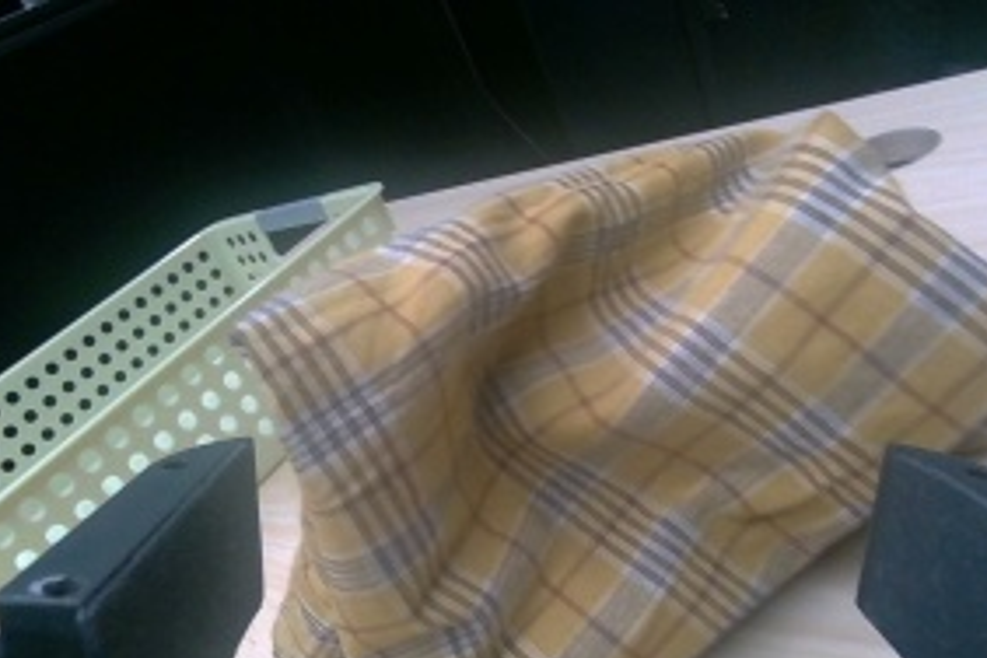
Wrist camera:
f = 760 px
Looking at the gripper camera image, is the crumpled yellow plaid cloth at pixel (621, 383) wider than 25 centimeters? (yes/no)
No.
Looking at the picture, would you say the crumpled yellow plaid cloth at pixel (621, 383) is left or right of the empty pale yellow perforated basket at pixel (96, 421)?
Right.
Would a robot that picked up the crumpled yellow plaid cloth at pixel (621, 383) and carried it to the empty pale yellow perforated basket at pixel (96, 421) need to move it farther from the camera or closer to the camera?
Farther.
